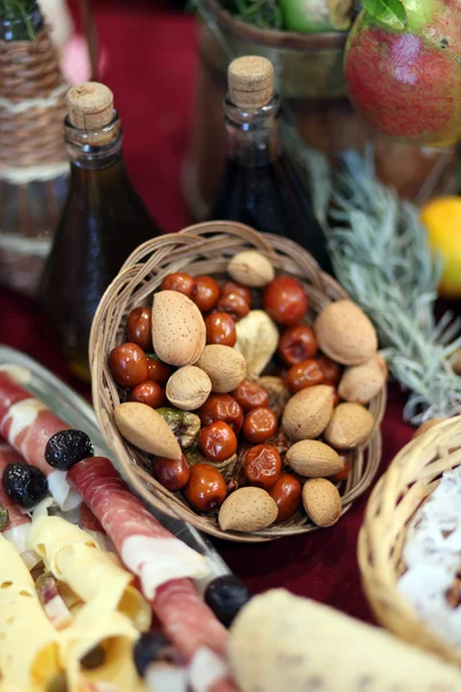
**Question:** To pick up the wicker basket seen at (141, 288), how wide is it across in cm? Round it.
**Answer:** 17 centimetres

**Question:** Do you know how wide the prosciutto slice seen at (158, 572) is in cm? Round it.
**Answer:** 3 centimetres

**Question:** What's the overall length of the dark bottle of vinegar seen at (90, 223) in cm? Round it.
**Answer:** 16 centimetres

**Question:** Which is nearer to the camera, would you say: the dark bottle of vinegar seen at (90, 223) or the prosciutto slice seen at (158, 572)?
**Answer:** the prosciutto slice

